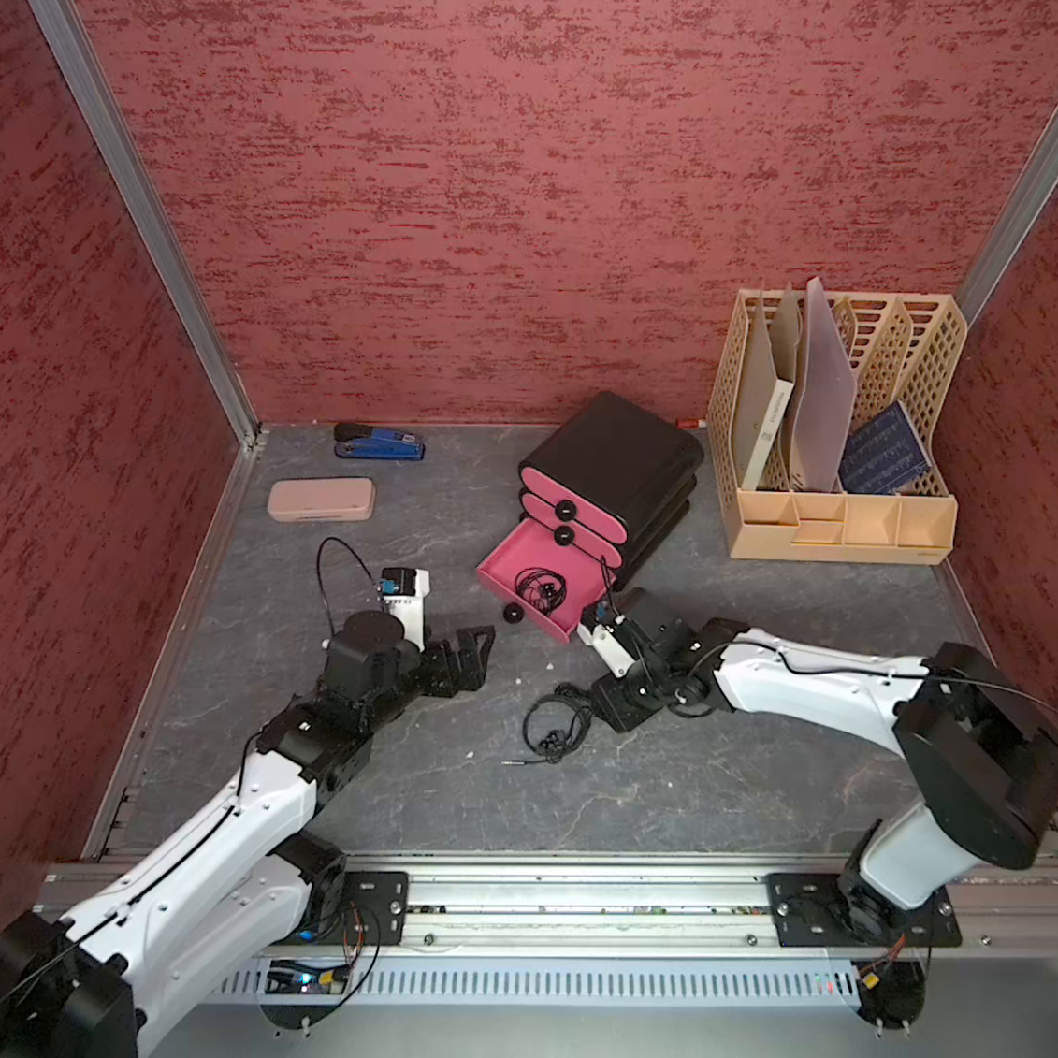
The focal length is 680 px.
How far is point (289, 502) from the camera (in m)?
1.099
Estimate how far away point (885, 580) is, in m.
1.041
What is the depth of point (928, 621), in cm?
100.0
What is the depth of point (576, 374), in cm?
118.1
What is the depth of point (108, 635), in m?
0.876
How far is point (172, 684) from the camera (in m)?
0.947
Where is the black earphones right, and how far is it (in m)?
(554, 746), 0.868 m
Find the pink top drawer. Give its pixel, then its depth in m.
(594, 517), 0.901 m
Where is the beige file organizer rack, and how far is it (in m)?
(831, 429), 1.041 m
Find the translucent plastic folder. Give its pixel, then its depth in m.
(825, 411), 1.033 m
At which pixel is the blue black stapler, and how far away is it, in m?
(353, 439), 1.171 m
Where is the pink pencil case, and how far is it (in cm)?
(291, 500), 110.8 cm
